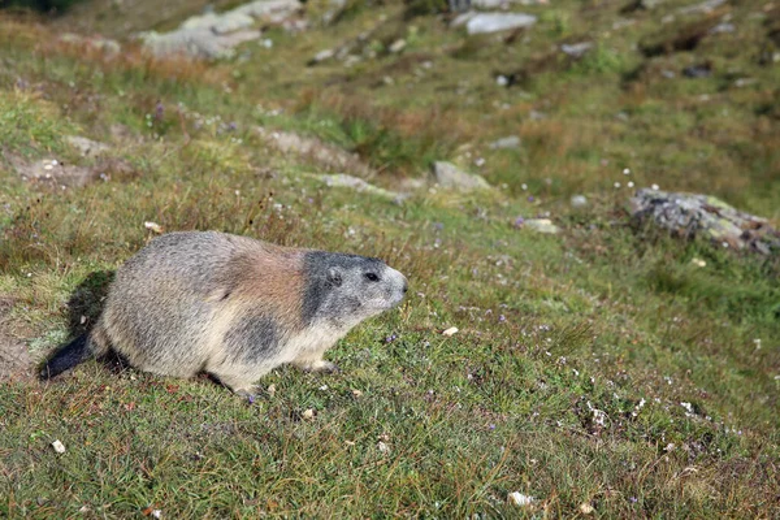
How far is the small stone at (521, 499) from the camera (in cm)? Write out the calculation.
Endpoints: (508, 495), (532, 504)
Actual size ≈ 17.7 cm
Size in pixels = √((532 − 508)² + (504 − 495)²) = 26 px
Focal length ≈ 600 px
Distance from the camera = focal length × actual size / size in pixels = 600 × 17.7 / 26 = 408.5 cm
